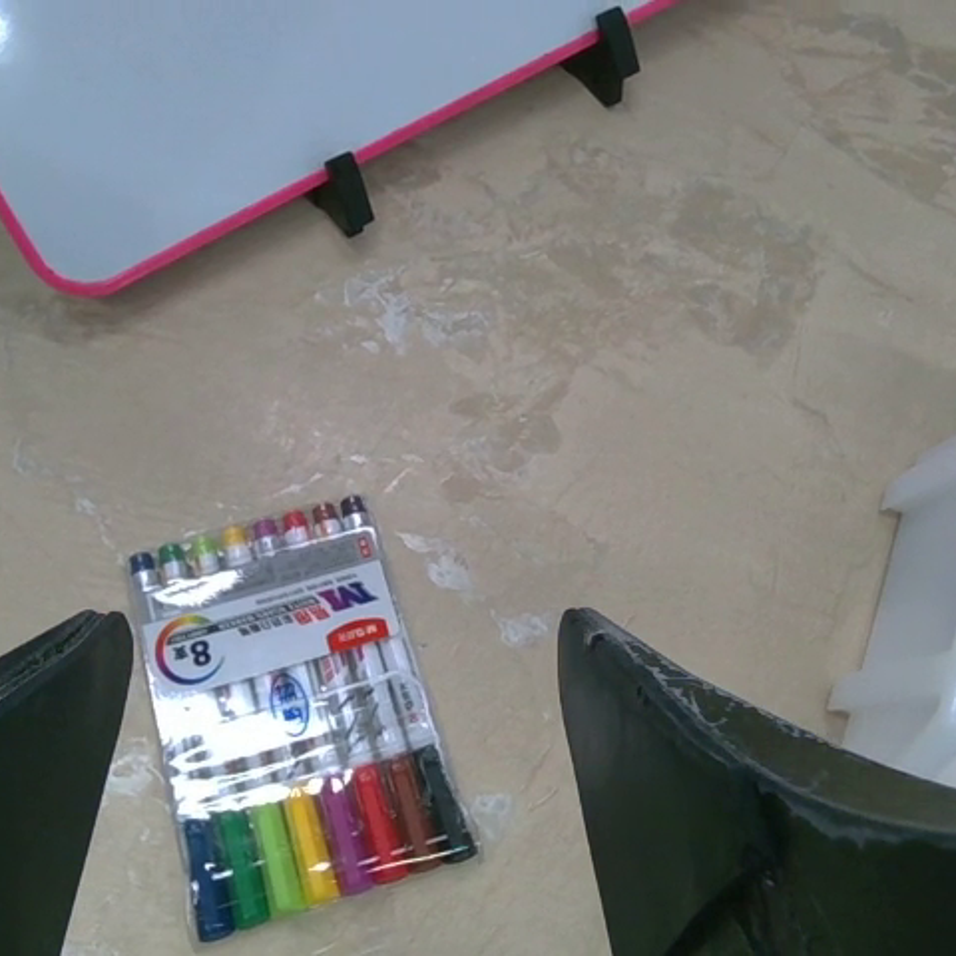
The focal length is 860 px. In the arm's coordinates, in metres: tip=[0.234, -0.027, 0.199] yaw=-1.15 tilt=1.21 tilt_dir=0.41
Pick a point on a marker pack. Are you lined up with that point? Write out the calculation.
Marker pack: at (317, 805)
Going straight down, the gripper lands at: (345, 731)
Offset right in the picture ≈ -0.009 m
Offset up in the picture ≈ -0.025 m
Picture right, in the arm's axes = (cos(yaw), sin(yaw)) = (cos(-1.15), sin(-1.15)) = (0.408, -0.913)
Picture up, in the arm's axes = (-sin(yaw), cos(yaw)) = (0.913, 0.408)
Move = offset right × picture right + offset up × picture up = -0.009 × (0.408, -0.913) + (-0.025) × (0.913, 0.408) = (-0.026, -0.002) m
New position = tip + move = (0.234, -0.027) + (-0.026, -0.002) = (0.208, -0.029) m
Distance to move = √((-0.026)² + (-0.002)²) = 0.026 m
Lined up (within 0.02 m)? 0.026 ≥ 0.02, so no
